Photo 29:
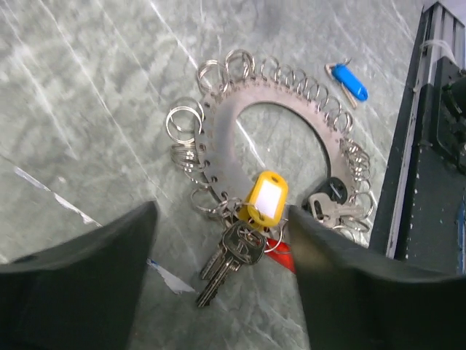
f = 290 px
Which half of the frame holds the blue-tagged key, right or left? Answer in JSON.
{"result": "right"}
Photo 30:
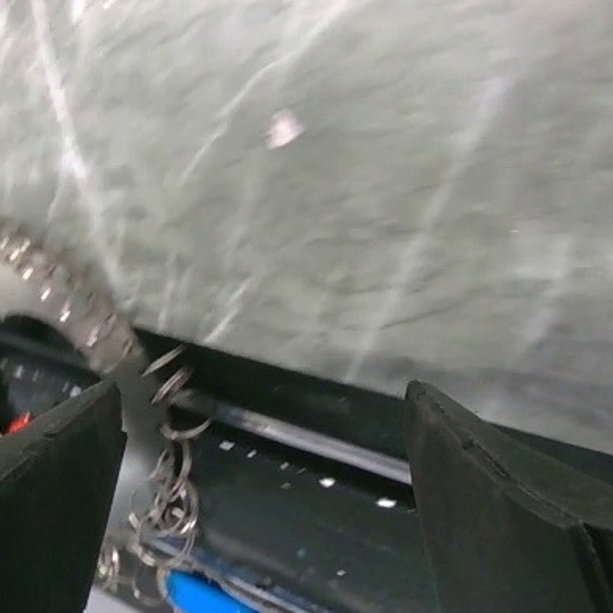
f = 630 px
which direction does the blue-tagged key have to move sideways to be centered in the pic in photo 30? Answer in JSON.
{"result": "right"}
